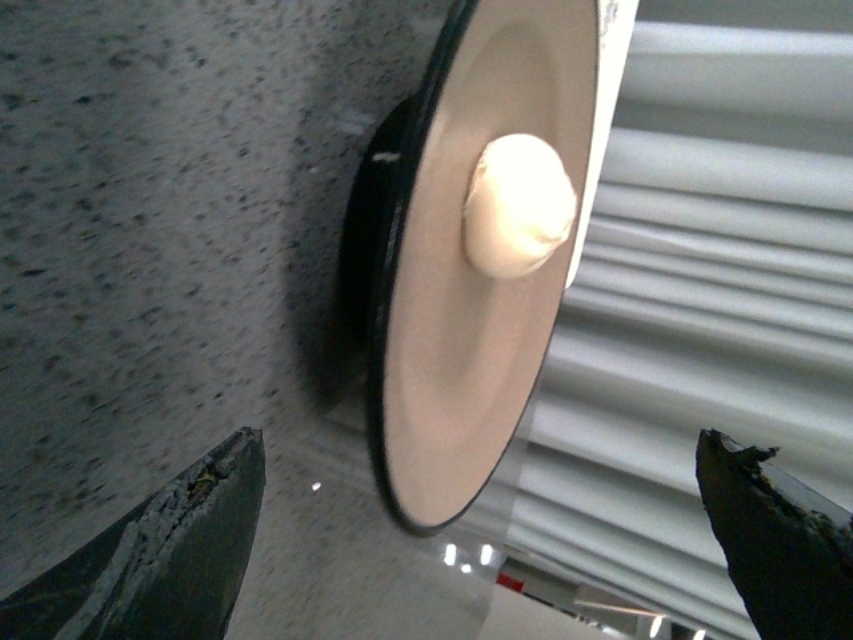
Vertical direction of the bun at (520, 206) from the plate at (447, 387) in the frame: up
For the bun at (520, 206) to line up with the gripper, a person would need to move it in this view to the left.
